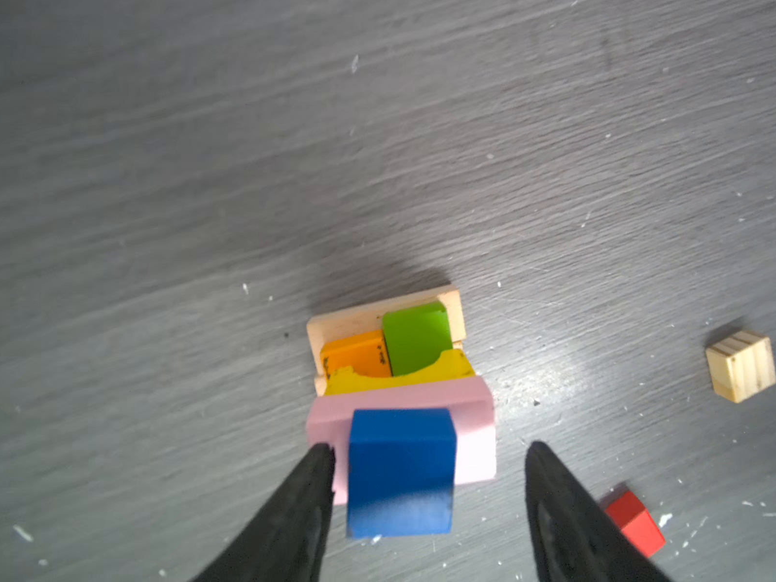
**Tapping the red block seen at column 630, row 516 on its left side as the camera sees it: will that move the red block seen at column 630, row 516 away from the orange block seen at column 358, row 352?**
yes

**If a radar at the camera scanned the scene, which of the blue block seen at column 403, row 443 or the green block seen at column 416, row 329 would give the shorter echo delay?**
the blue block

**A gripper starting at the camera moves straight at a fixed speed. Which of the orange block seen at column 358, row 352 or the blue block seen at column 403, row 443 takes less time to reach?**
the blue block

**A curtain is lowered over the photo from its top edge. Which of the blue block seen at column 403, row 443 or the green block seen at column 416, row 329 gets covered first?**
the green block

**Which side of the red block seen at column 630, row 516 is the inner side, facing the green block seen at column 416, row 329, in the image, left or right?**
left

